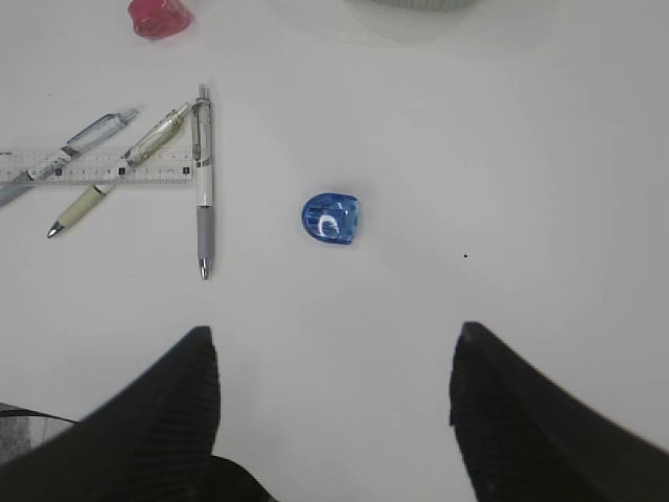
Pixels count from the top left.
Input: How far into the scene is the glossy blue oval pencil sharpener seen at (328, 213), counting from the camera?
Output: 37.1cm.
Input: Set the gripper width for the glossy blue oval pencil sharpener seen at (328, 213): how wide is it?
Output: 4.0cm.
